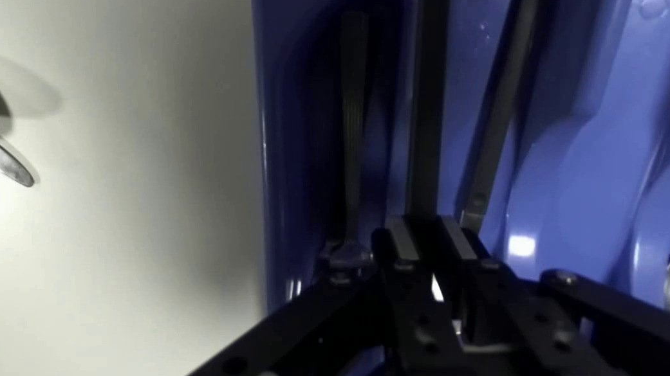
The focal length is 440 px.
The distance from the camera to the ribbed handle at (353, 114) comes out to 23.8 cm.
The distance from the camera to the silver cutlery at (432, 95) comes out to 15.8 cm.
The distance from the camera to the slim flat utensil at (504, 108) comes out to 23.0 cm.
